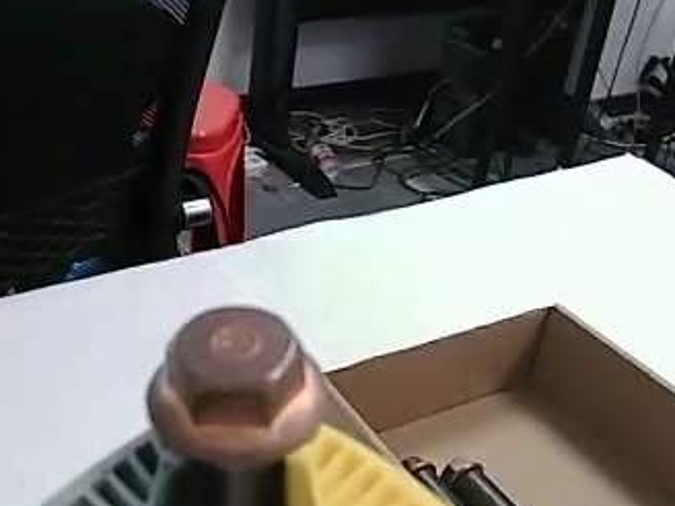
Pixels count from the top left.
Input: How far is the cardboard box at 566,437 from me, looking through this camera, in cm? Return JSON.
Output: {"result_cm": 47.0}
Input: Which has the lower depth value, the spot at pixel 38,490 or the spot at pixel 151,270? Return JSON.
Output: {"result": "spot at pixel 38,490"}
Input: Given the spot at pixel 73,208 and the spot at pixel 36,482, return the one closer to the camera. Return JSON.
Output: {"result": "spot at pixel 36,482"}
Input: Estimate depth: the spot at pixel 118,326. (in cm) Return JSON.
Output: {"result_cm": 51.7}
